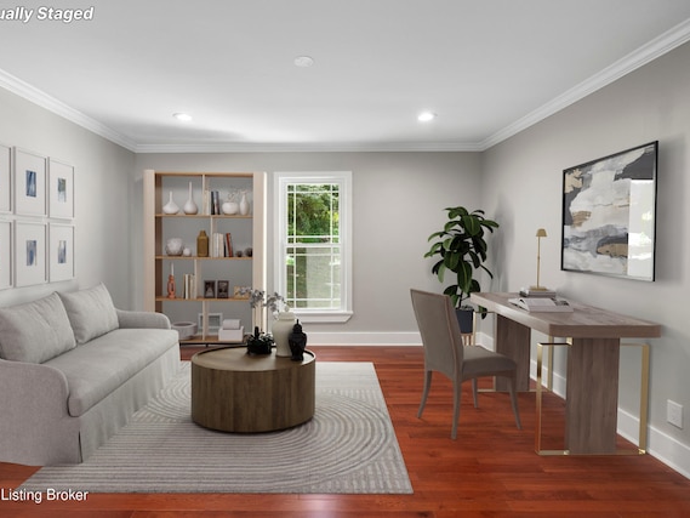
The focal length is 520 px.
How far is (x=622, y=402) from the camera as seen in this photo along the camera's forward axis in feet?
11.6

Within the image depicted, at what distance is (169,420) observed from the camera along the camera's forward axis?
3.60 m

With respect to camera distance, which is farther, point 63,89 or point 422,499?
point 63,89

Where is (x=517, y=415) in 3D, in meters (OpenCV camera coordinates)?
(1.16, 1.06, 3.51)

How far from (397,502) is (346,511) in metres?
0.26

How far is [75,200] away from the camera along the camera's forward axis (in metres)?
4.73

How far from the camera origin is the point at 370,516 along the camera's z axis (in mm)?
2396

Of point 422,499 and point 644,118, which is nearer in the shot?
point 422,499

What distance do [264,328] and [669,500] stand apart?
429cm

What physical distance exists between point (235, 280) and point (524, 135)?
3620mm

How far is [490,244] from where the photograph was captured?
612 cm

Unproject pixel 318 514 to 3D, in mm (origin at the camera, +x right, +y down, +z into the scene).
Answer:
(-125, 1193, 2411)

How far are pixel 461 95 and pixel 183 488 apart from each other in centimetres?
344

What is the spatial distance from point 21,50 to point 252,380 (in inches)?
99.1

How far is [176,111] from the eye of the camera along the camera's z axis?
15.3ft

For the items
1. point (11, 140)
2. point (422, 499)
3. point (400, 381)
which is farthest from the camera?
point (400, 381)

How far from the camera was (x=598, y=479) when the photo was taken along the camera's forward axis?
111 inches

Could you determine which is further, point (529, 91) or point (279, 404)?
point (529, 91)

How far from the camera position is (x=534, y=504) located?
8.33ft

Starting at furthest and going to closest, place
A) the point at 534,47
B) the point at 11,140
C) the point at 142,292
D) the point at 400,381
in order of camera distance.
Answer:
the point at 142,292
the point at 400,381
the point at 11,140
the point at 534,47

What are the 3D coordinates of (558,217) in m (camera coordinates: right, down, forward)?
(1.79, -0.35, 4.36)

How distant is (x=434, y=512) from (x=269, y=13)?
2.62 metres

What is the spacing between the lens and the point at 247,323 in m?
6.34
